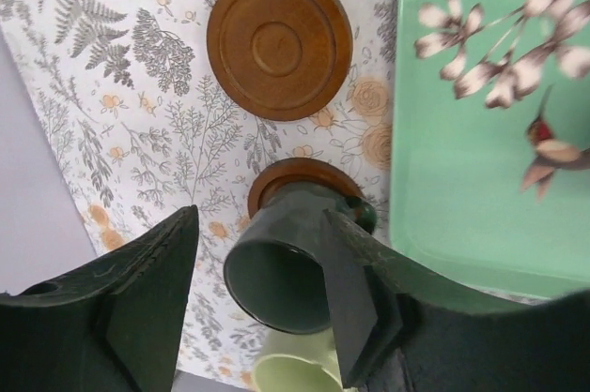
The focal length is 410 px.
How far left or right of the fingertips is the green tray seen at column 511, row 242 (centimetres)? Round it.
The lateral move that lines the hand up with the green tray seen at column 511, row 242 is 19 cm right.
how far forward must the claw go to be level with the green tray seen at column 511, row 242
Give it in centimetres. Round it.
The approach-axis offset between the TCP and the green tray seen at column 511, row 242 is 7 cm.
